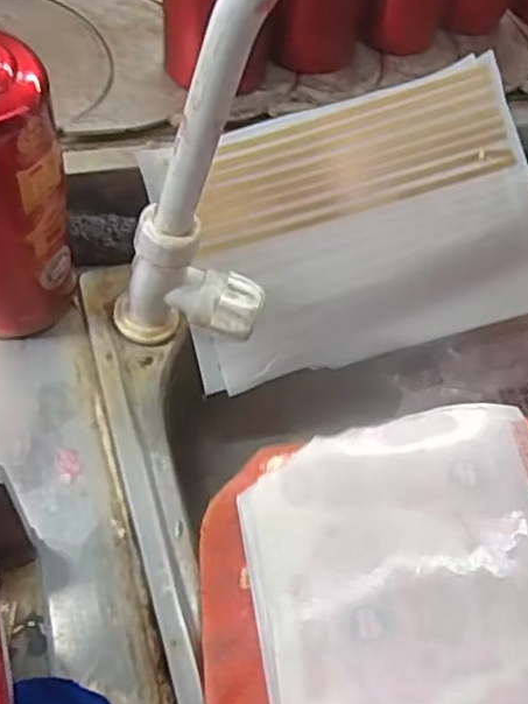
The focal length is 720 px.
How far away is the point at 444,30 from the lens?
0.614 meters

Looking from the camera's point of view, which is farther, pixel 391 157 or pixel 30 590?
pixel 391 157

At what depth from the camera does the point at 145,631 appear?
0.377 meters

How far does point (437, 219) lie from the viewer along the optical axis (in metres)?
0.495

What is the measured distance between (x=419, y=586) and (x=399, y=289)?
21.1 cm

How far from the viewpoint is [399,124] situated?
490mm

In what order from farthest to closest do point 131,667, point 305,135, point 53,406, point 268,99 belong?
point 268,99
point 305,135
point 53,406
point 131,667

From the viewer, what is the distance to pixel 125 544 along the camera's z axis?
1.318ft

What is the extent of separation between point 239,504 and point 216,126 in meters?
0.207

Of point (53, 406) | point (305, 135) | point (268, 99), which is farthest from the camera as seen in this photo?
point (268, 99)

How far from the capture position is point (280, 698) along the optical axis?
0.350 meters

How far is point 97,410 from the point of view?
1.457ft

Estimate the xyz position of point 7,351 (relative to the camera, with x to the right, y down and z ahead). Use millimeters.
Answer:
(-159, -1, 460)

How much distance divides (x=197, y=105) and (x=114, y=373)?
0.188m

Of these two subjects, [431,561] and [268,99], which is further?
[268,99]

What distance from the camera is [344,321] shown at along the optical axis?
51.0cm

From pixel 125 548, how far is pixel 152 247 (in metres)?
0.165

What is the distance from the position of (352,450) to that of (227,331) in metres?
0.104

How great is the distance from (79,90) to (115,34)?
7.2cm

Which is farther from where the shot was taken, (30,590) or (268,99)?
(268,99)

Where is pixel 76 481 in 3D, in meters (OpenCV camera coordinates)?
(-0.106, 0.074, 0.419)

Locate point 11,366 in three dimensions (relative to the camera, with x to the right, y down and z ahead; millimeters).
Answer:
(-156, 9, 458)

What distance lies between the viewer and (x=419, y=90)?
19.06 inches
